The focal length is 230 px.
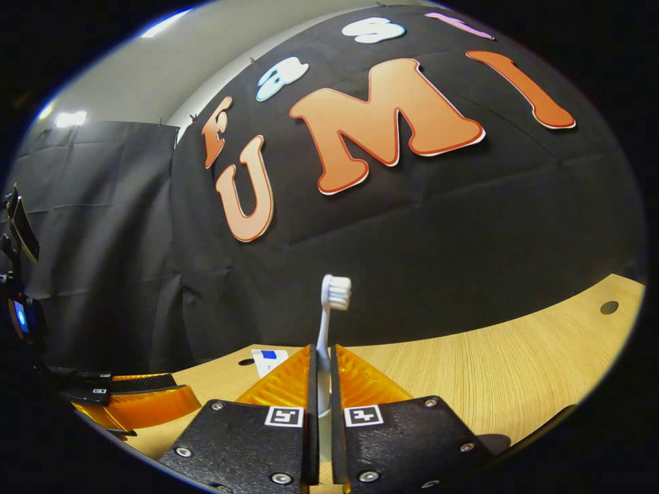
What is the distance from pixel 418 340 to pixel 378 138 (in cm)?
45.3

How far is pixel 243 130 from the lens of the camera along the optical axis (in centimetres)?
57.9

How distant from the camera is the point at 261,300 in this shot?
24.19 inches

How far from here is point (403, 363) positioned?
0.322m

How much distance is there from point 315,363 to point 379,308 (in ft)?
1.107

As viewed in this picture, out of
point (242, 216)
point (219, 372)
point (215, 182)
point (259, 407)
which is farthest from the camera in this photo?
point (215, 182)

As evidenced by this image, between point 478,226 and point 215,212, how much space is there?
77.1cm

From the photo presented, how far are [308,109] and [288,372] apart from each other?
55.2cm

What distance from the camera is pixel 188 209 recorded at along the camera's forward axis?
764mm

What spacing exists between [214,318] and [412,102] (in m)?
0.940

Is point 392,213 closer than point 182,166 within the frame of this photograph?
Yes

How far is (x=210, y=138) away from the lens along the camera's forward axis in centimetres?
70.9

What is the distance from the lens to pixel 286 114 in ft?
1.544

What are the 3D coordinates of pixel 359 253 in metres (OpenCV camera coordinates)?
(0.059, 0.014, 0.431)

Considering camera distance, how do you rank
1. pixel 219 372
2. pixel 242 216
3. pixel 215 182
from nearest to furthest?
pixel 219 372 < pixel 242 216 < pixel 215 182

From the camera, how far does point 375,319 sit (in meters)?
0.435

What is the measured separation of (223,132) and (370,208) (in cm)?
66.5

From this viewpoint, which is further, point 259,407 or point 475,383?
point 475,383

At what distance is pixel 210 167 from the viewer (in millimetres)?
714

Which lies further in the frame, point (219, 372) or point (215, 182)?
point (215, 182)

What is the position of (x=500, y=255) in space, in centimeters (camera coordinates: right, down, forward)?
(28.9, 1.3, 29.2)

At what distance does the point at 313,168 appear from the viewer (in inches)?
17.75

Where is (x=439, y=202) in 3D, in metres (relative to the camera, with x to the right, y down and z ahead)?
(0.186, -0.086, 0.335)
